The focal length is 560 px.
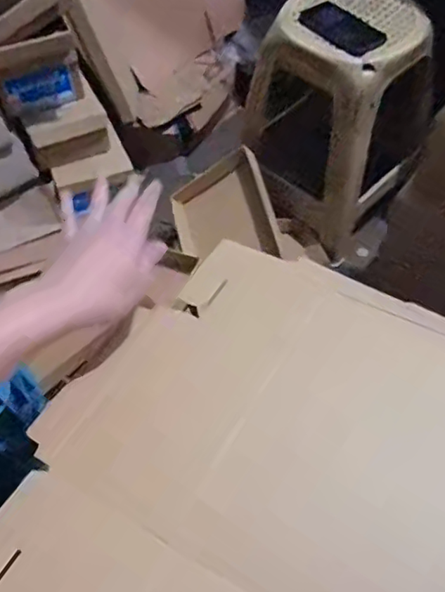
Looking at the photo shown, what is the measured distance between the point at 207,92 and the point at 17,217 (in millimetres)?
565

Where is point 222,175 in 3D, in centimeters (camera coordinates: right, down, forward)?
(0.0, -26.3, 123.1)

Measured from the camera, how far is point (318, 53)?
1041 mm

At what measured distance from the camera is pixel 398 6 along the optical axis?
3.469 ft

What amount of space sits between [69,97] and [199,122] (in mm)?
386

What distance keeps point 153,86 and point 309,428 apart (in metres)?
1.060

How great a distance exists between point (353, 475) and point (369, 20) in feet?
2.675

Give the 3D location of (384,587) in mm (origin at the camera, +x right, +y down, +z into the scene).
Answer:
(175, 316, 588)

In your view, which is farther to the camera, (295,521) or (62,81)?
(62,81)

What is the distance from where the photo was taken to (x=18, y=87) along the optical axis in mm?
1073

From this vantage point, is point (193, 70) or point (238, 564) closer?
point (238, 564)

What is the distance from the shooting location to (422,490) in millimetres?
620

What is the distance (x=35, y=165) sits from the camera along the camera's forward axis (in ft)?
3.905

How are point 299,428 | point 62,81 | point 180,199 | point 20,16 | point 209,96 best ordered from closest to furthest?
1. point 299,428
2. point 20,16
3. point 62,81
4. point 180,199
5. point 209,96

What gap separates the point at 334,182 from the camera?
45.27 inches

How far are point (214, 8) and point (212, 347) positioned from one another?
118.0cm

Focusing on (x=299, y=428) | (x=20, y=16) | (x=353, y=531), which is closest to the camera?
(x=353, y=531)

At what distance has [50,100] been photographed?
1131mm

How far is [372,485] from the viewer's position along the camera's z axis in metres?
0.656

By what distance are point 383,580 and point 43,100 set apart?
1025 millimetres

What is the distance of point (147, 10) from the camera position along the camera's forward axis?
57.86 inches

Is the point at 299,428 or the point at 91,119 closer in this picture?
the point at 299,428

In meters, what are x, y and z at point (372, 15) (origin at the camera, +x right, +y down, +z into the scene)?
(0.274, -0.510, 1.042)
